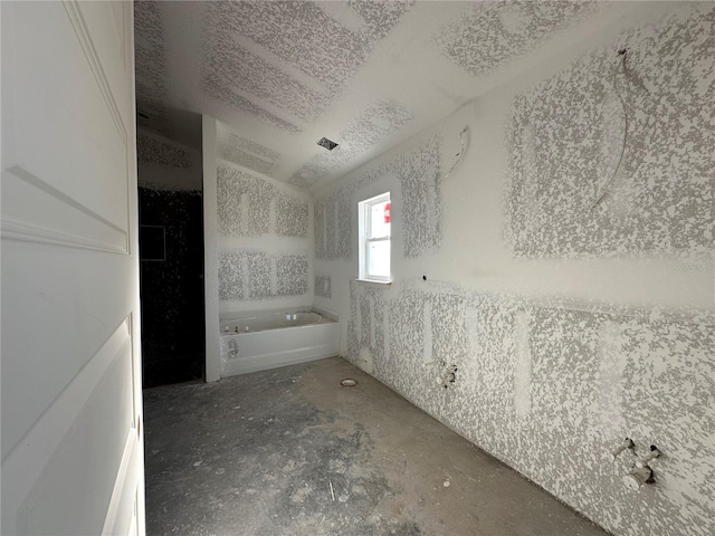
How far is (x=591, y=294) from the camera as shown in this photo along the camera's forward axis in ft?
4.31

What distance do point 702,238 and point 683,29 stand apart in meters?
0.79

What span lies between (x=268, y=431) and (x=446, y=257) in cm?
182

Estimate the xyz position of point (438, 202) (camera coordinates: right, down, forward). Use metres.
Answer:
(0.61, -0.49, 2.12)

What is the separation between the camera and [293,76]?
188 centimetres

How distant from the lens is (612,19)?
1.20m

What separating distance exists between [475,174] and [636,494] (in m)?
1.75

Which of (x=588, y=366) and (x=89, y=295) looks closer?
(x=89, y=295)

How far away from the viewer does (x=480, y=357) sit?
1.83 metres

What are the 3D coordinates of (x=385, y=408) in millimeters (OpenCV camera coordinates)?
(241, 1188, 2375)

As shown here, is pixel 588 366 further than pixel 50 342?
Yes

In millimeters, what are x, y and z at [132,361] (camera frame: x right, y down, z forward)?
(-761, 315, 948)

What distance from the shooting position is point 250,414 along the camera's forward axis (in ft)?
7.45

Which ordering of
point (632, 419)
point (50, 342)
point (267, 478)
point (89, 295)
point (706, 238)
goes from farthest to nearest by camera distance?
1. point (267, 478)
2. point (632, 419)
3. point (706, 238)
4. point (89, 295)
5. point (50, 342)

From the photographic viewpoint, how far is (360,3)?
1.32m

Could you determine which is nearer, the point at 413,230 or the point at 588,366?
the point at 588,366

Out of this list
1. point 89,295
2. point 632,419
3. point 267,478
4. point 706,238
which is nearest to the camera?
point 89,295

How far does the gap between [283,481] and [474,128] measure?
2447 mm

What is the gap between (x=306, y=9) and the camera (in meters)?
1.40

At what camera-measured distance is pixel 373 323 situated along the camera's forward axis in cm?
296

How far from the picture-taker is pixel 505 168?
1651 millimetres

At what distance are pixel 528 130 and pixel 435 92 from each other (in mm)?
638

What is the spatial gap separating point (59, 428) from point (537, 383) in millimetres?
1841
